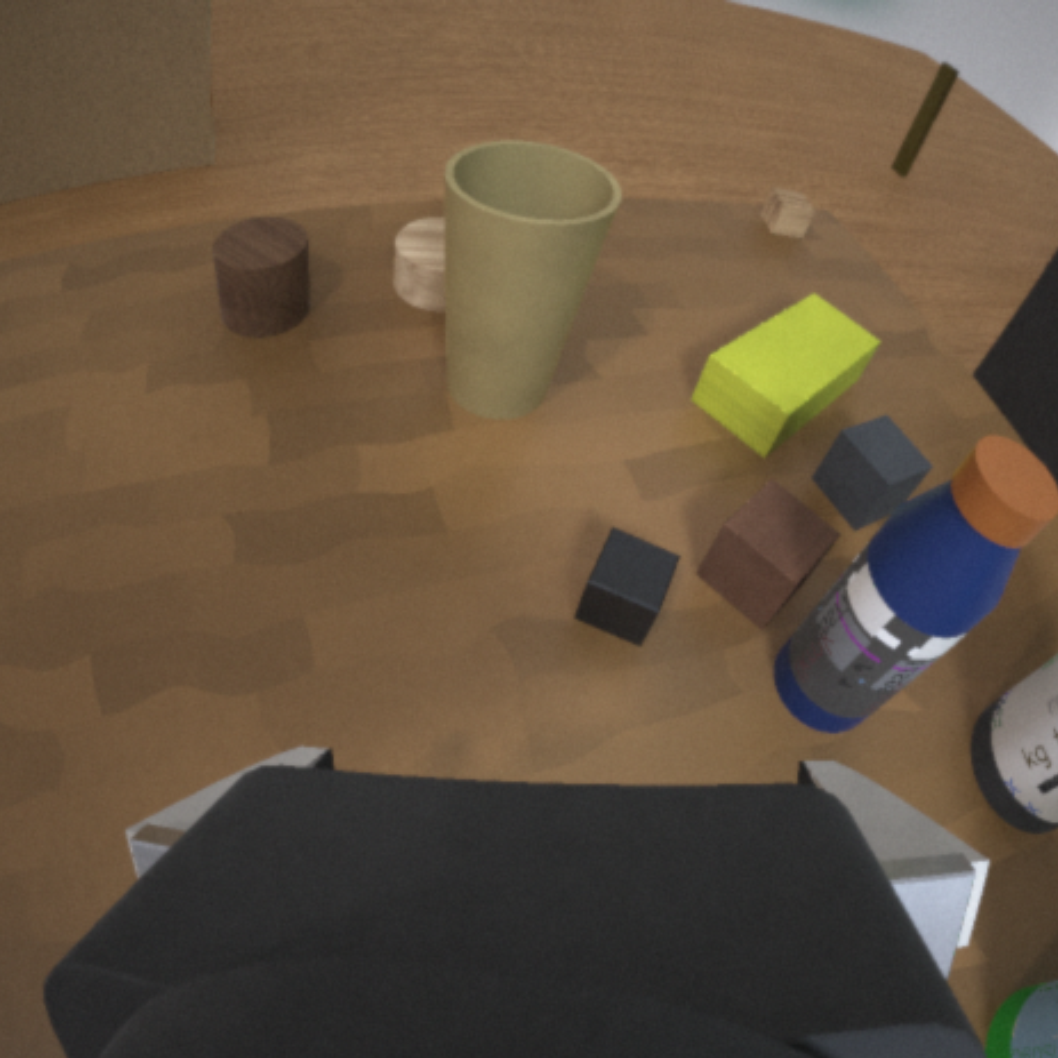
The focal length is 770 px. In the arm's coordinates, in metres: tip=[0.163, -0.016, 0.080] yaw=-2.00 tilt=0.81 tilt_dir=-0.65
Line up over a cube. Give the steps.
Cube: pixel (627, 586)
Spot straight below the gripper: (509, 870)
Offset right in the image ≈ 0.031 m
Offset up in the image ≈ 0.095 m
Image right, in the arm's axes = (cos(yaw), sin(yaw)) = (cos(-2.00), sin(-2.00)) = (-0.416, -0.909)
Image up, in the arm's axes = (-sin(yaw), cos(yaw)) = (0.909, -0.416)
Move = offset right × image right + offset up × image up = 0.031 × (-0.416, -0.909) + 0.095 × (0.909, -0.416) = (0.073, -0.068) m
Target = tip + move = (0.163, -0.016) + (0.073, -0.068) = (0.236, -0.084) m
Length of the move = √(0.073² + (-0.068)²) = 0.100 m
Lined up before the move (within 0.02 m)? 0.100 ≥ 0.02, so no
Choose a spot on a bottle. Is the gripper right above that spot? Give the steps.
Bottle: pixel (915, 588)
Spot straight below the gripper: (509, 870)
Offset right in the image ≈ 0.101 m
Offset up in the image ≈ 0.065 m
Image right, in the arm's axes = (cos(yaw), sin(yaw)) = (cos(-2.00), sin(-2.00)) = (-0.416, -0.909)
Image up, in the arm's axes = (-sin(yaw), cos(yaw)) = (0.909, -0.416)
Move = offset right × image right + offset up × image up = 0.101 × (-0.416, -0.909) + 0.065 × (0.909, -0.416) = (0.017, -0.119) m
Target = tip + move = (0.163, -0.016) + (0.017, -0.119) = (0.180, -0.135) m
Length of the move = √(0.017² + (-0.119)²) = 0.120 m
Lined up (within 0.02 m)? 0.120 ≥ 0.02, so no
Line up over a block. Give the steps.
Block: pixel (766, 554)
Spot straight below the gripper: (509, 870)
Offset right in the image ≈ 0.081 m
Offset up in the image ≈ 0.111 m
Image right, in the arm's axes = (cos(yaw), sin(yaw)) = (cos(-2.00), sin(-2.00)) = (-0.416, -0.909)
Image up, in the arm's axes = (-sin(yaw), cos(yaw)) = (0.909, -0.416)
Move = offset right × image right + offset up × image up = 0.081 × (-0.416, -0.909) + 0.111 × (0.909, -0.416) = (0.067, -0.120) m
Target = tip + move = (0.163, -0.016) + (0.067, -0.120) = (0.230, -0.136) m
Length of the move = √(0.067² + (-0.120)²) = 0.137 m
Lined up before the move (within 0.02 m)? 0.137 ≥ 0.02, so no
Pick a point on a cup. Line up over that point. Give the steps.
Cup: pixel (517, 266)
Spot straight below the gripper: (509, 870)
Offset right in the image ≈ -0.024 m
Offset up in the image ≈ 0.182 m
Image right, in the arm's axes = (cos(yaw), sin(yaw)) = (cos(-2.00), sin(-2.00)) = (-0.416, -0.909)
Image up, in the arm's axes = (-sin(yaw), cos(yaw)) = (0.909, -0.416)
Move = offset right × image right + offset up × image up = -0.024 × (-0.416, -0.909) + 0.182 × (0.909, -0.416) = (0.175, -0.054) m
Target = tip + move = (0.163, -0.016) + (0.175, -0.054) = (0.338, -0.070) m
Length of the move = √(0.175² + (-0.054)²) = 0.183 m
Lined up before the move (within 0.02 m)? 0.183 ≥ 0.02, so no
